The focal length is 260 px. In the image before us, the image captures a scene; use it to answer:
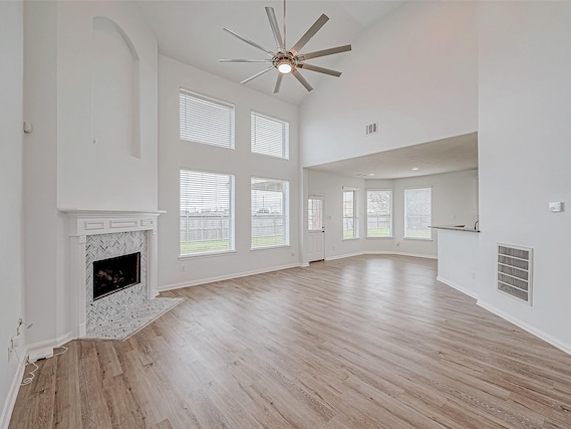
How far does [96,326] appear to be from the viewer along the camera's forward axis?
3396 mm

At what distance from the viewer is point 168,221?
5063 mm

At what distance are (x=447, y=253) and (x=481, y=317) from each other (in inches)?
76.0

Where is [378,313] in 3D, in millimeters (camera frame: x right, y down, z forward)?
(1298, 1372, 3577)

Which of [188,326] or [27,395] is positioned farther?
[188,326]

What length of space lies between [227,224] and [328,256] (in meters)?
3.54

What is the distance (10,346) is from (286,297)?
3.17 meters

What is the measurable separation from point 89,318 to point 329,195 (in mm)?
6378

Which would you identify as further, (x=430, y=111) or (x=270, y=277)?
(x=270, y=277)

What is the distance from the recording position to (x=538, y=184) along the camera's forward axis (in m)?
2.81

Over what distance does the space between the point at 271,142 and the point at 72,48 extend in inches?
166

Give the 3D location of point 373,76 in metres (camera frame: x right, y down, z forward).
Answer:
(1.83, -2.83, 5.34)

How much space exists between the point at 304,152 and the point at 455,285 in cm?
461

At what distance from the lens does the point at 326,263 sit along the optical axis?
24.4ft

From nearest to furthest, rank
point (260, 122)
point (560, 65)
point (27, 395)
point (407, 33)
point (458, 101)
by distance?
1. point (27, 395)
2. point (560, 65)
3. point (458, 101)
4. point (407, 33)
5. point (260, 122)

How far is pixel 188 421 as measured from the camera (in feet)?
5.80

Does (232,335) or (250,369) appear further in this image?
(232,335)

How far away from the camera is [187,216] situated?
17.6 feet

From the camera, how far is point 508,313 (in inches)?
129

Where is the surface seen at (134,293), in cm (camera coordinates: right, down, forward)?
(-234, 124, 420)

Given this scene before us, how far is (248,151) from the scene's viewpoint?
6.22 metres

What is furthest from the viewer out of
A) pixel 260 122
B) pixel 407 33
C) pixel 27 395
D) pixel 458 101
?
pixel 260 122

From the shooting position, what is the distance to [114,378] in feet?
7.57
